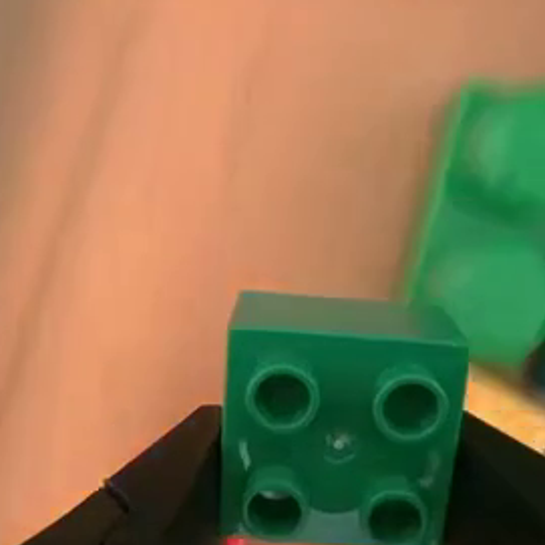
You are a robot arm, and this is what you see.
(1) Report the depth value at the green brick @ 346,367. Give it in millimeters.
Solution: 82 millimeters
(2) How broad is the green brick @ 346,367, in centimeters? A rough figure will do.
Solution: 3 centimeters
